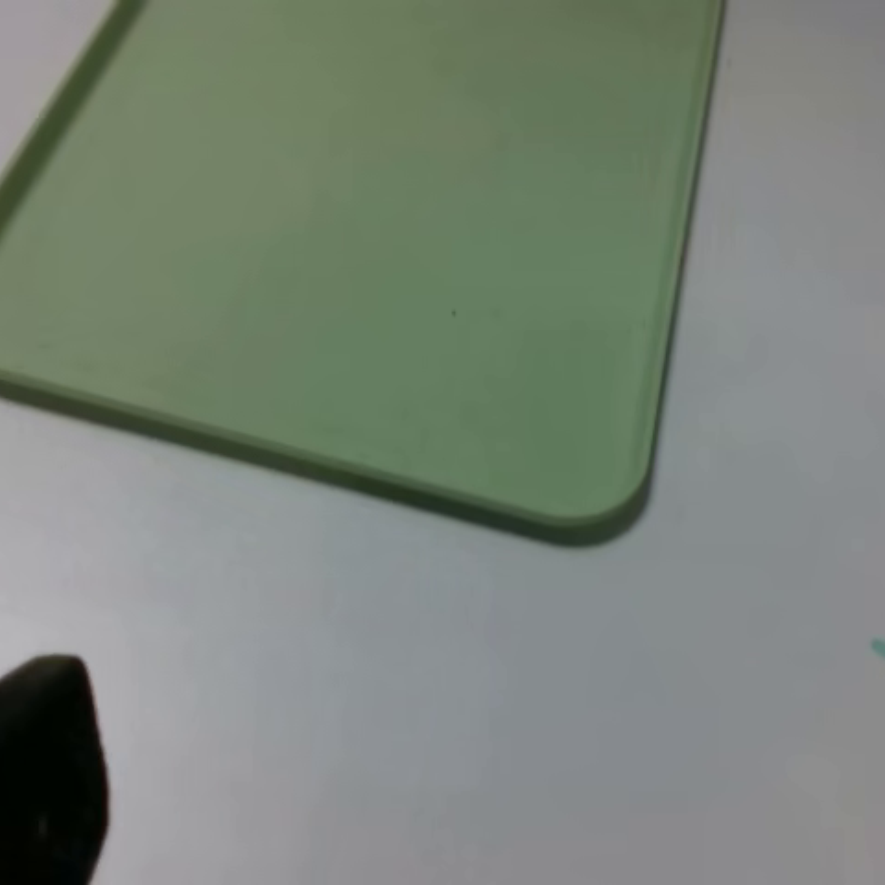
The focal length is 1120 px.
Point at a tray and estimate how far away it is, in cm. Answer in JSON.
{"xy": [345, 240], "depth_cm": 43.8}
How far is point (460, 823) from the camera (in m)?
0.330
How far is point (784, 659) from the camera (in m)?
0.372
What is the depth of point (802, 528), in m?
0.400
